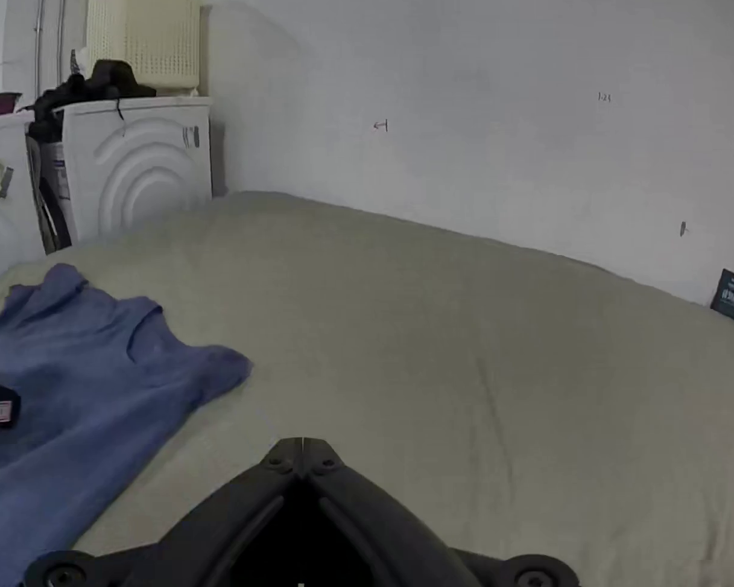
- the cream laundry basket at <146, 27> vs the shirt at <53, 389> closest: the shirt
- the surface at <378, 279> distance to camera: 56.7 cm
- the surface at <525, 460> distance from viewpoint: 26.9 cm
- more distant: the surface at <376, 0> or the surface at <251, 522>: the surface at <376, 0>
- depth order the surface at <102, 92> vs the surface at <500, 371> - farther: the surface at <102, 92>
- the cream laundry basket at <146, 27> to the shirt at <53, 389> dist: 111.7 cm
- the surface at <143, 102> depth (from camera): 72.9 cm
